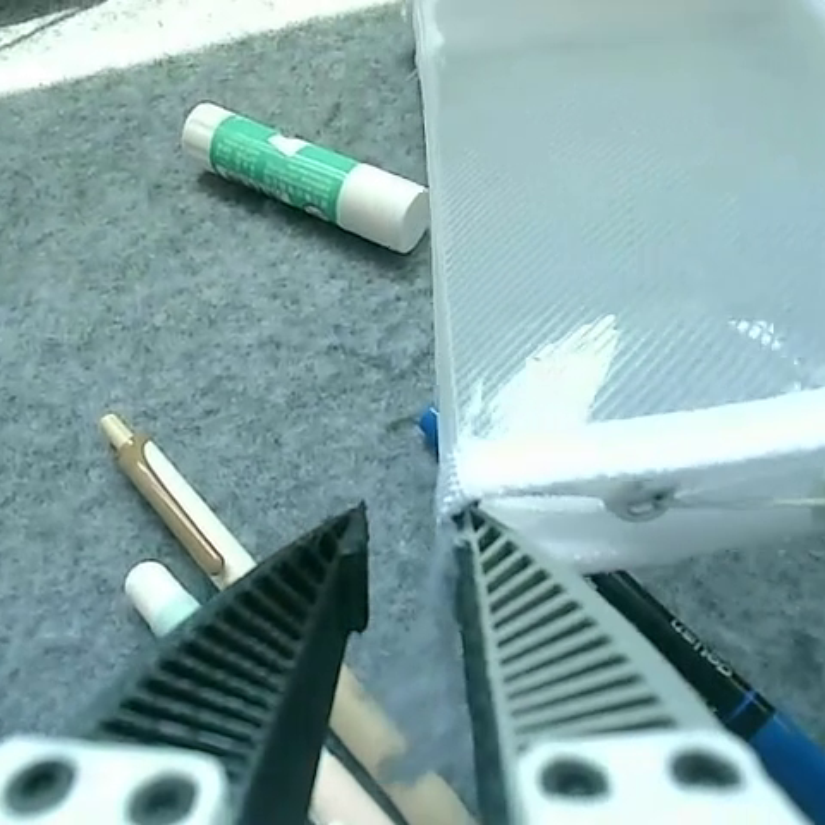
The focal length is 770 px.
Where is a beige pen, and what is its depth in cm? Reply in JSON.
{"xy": [363, 729], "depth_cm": 16.6}
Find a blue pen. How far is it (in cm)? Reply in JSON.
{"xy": [818, 786], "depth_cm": 14.9}
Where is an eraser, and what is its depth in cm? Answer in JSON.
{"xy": [160, 600], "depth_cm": 18.2}
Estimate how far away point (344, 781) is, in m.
0.161
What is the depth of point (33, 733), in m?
0.180
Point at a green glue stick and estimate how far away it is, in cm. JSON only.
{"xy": [363, 198], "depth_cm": 22.1}
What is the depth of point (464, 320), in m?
0.206
